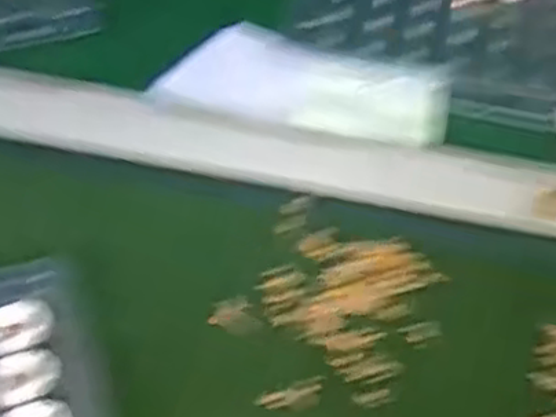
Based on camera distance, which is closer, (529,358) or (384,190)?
(529,358)

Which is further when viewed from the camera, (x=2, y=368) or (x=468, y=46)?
(x=468, y=46)

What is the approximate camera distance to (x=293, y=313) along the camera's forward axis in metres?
0.455

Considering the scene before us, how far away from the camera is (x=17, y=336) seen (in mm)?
433

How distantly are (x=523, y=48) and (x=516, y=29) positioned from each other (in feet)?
0.064

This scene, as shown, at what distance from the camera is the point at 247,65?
593mm

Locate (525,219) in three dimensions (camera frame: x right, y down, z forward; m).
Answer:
(0.134, 0.006, 0.509)

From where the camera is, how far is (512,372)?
0.438 m

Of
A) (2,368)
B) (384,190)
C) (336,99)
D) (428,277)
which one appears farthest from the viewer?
(336,99)

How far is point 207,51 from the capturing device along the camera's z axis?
602 mm

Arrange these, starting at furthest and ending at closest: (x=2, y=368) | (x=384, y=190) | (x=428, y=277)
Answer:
(x=384, y=190) > (x=428, y=277) > (x=2, y=368)

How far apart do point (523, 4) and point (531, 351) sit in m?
0.313

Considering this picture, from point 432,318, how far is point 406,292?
0.019 m

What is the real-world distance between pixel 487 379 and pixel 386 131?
0.601 feet

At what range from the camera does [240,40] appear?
1.987 feet

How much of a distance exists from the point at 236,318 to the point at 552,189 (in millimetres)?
200

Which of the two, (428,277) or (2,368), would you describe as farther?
(428,277)

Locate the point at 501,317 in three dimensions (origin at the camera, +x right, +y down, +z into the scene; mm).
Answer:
(109, 53, 454)

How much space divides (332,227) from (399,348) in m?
0.078

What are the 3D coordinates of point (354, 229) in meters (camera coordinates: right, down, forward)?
(0.040, 0.011, 0.488)

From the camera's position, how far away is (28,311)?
17.44 inches

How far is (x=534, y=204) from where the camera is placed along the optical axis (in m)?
0.519

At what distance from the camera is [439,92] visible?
576 millimetres
